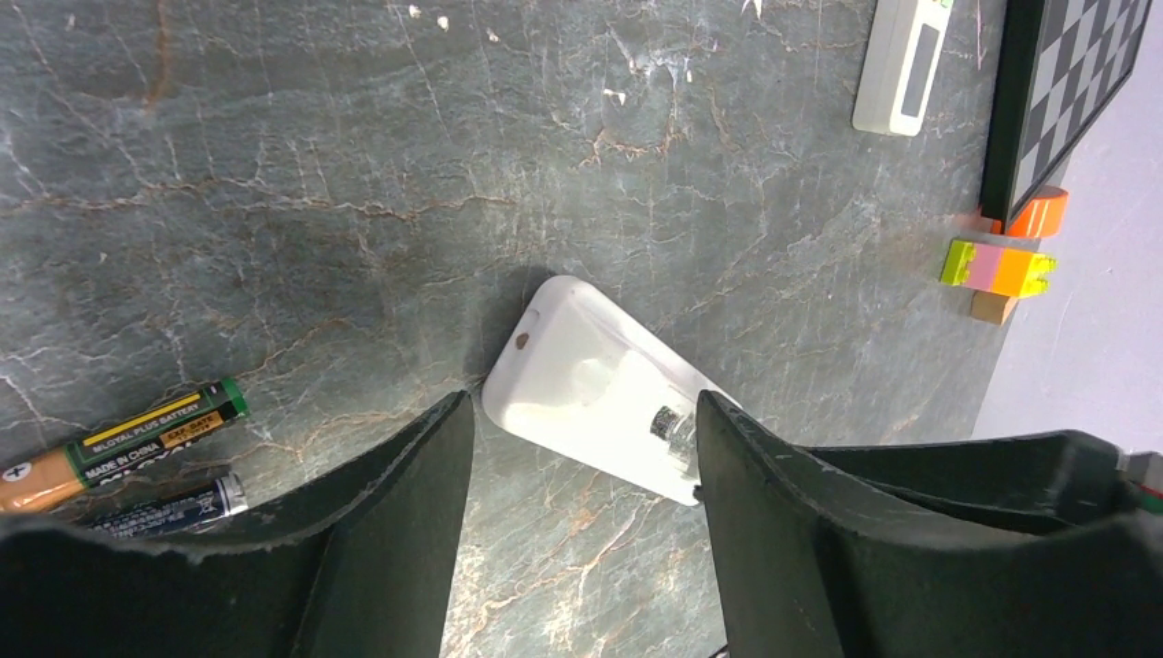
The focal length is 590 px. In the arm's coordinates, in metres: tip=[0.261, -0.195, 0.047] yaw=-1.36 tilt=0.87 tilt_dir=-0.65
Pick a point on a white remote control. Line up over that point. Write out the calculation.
White remote control: at (898, 81)
Spot straight below the gripper: (531, 377)
Offset right in the image ≈ 0.199 m
Offset up in the image ≈ 0.080 m
Image right, in the arm's axes = (cos(yaw), sin(yaw)) = (cos(-1.36), sin(-1.36)) = (0.209, -0.978)
Image up, in the arm's axes = (-sin(yaw), cos(yaw)) = (0.978, 0.209)
Move = offset right × image right + offset up × image up = 0.199 × (0.209, -0.978) + 0.080 × (0.978, 0.209) = (0.120, -0.178) m
Goal = tip + move = (0.261, -0.195) + (0.120, -0.178) = (0.381, -0.373) m
Length of the move = √(0.120² + (-0.178)²) = 0.215 m
Lined up to begin with (within 0.02 m)? 0.215 ≥ 0.02, so no
